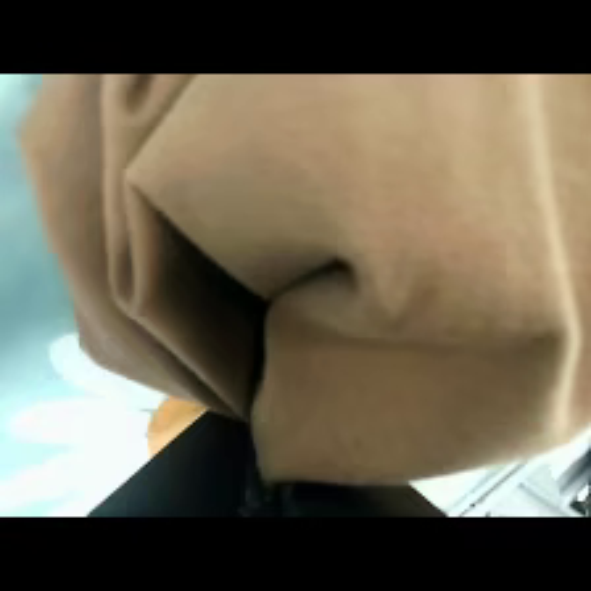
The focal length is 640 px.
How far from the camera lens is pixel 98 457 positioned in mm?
173

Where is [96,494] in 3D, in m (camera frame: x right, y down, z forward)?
(-0.051, 0.054, 0.180)

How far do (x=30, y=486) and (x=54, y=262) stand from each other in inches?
2.53

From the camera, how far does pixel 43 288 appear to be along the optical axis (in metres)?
0.136

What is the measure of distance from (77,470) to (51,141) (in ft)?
0.306

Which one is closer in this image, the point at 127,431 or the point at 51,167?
the point at 51,167

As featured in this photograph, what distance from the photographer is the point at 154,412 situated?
0.176 m

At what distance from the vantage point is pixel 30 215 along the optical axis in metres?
0.125

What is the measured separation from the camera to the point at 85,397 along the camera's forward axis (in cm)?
15.9

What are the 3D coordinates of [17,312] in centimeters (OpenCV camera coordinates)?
(-5.5, 0.1, 13.5)

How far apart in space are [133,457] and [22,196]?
0.088 m

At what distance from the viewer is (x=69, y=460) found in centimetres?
16.7

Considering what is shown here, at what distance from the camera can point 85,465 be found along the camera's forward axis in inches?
6.74

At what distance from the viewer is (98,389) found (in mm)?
160

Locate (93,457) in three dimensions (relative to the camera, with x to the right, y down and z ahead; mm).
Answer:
(-49, 41, 172)

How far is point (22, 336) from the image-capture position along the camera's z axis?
138 mm

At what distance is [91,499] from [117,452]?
0.65 inches

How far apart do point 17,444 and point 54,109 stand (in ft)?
0.269
